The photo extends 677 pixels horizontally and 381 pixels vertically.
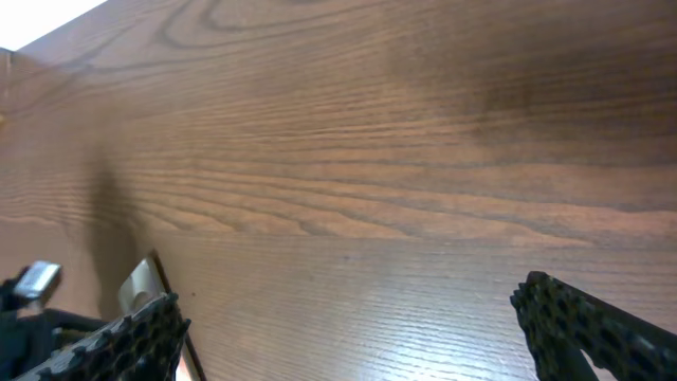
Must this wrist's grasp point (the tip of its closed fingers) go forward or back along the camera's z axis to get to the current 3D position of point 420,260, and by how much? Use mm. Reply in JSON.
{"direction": "forward", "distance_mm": 153}

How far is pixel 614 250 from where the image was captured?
0.638 ft

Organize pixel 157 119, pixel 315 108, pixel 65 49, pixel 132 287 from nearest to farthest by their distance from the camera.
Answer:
pixel 315 108
pixel 132 287
pixel 157 119
pixel 65 49

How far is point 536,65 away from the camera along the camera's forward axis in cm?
22.5

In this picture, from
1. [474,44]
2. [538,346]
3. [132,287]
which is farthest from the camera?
[132,287]

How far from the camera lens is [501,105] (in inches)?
9.17

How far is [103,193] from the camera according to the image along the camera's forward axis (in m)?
0.467

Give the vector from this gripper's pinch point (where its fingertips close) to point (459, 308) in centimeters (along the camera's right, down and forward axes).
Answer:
(8.4, 4.6, 13.6)

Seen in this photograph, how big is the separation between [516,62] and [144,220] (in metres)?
0.418

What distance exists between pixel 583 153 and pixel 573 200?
29 mm

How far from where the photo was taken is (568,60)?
217 millimetres

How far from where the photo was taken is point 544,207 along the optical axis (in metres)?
0.214

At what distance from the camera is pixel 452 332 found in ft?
0.758

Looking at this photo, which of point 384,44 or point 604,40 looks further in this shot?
point 384,44

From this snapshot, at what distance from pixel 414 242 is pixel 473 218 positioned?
4.5cm

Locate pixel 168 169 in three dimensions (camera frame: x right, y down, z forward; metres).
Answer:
(-0.196, -0.022, 0.402)

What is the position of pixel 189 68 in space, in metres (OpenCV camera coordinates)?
(-0.173, -0.143, 0.406)

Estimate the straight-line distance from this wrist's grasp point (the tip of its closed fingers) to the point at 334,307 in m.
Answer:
0.191

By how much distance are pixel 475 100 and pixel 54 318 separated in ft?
1.426

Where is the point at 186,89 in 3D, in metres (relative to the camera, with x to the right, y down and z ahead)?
(-0.175, -0.117, 0.403)

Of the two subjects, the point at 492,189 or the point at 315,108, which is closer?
the point at 492,189

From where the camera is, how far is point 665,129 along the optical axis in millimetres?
190

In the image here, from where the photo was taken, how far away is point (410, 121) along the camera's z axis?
0.263 meters

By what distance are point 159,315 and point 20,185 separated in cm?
73.0

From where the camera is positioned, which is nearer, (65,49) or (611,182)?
(611,182)

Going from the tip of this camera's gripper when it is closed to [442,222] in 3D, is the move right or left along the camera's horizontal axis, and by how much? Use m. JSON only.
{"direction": "right", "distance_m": 0.076}

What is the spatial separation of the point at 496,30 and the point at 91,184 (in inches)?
21.00
